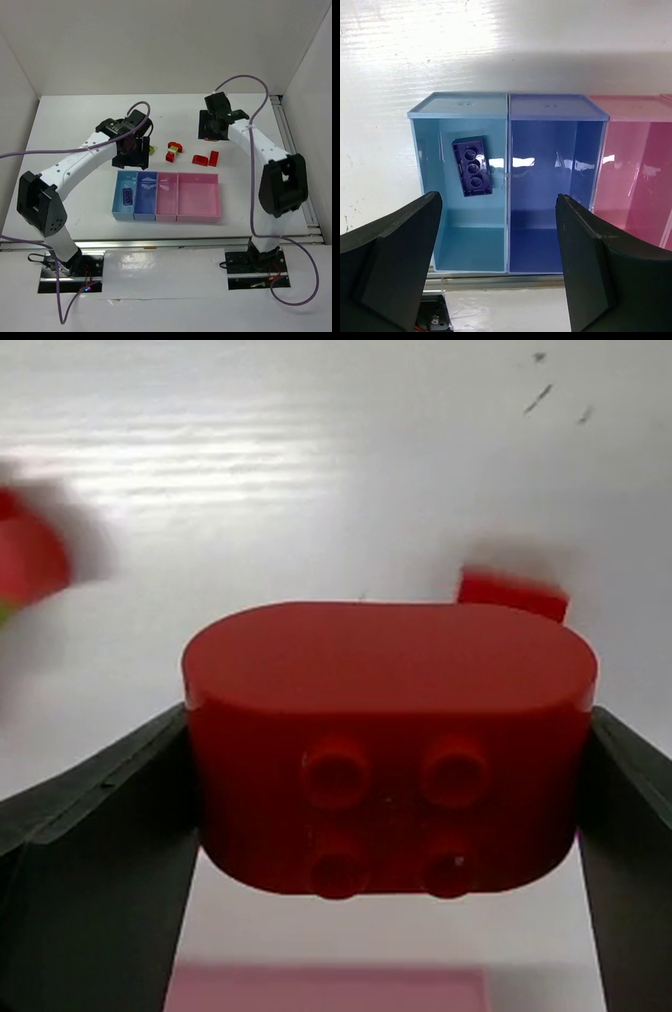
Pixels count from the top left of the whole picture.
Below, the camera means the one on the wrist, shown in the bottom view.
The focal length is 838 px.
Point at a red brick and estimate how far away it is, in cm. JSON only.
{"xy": [387, 740], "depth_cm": 12.0}
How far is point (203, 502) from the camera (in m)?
0.25
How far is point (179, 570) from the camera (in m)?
0.26
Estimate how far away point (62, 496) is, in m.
0.25
